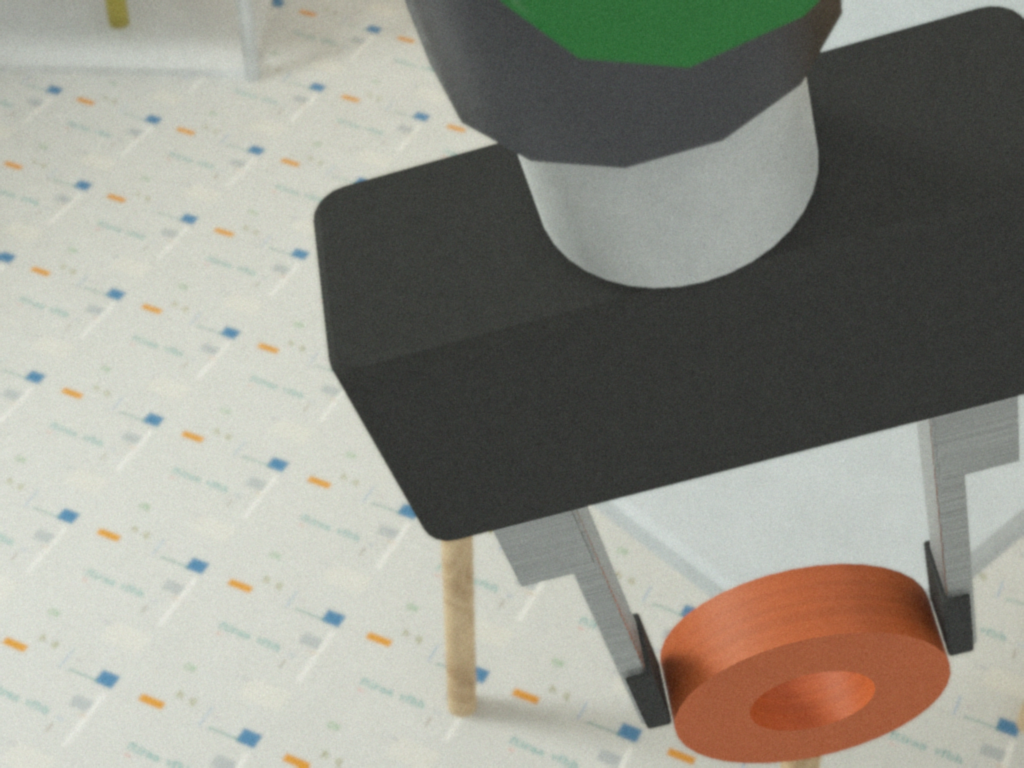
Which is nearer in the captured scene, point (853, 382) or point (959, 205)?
point (959, 205)

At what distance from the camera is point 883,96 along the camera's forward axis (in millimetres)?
310

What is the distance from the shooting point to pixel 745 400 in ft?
1.070

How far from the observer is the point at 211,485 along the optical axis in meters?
1.958

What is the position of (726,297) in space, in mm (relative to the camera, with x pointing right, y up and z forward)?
(35, 14, 301)

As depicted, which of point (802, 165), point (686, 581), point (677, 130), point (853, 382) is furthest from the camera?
point (686, 581)

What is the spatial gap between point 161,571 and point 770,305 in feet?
5.345

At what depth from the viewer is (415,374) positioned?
0.306 metres

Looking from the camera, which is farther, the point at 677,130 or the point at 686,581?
the point at 686,581

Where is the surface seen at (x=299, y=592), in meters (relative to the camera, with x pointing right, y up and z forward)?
(-0.214, -0.210, 1.851)

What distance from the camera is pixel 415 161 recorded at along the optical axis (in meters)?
2.377

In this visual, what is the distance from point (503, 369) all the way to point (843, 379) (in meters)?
0.063

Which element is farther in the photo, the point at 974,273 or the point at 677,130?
the point at 974,273

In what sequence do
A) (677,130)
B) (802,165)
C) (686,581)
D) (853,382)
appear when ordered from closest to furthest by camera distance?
1. (677,130)
2. (802,165)
3. (853,382)
4. (686,581)

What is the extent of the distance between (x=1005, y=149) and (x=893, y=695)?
20.6cm

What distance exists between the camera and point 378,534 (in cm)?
190.7

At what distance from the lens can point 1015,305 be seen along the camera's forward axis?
315mm

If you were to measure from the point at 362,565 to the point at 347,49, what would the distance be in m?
0.953

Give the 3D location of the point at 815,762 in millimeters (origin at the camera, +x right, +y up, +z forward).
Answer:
(217, -271, 1314)

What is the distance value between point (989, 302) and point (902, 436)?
3.510 feet

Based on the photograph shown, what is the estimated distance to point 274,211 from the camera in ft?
7.549

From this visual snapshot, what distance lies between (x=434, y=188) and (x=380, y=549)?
158.8 centimetres

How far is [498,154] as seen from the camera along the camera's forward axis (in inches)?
12.73
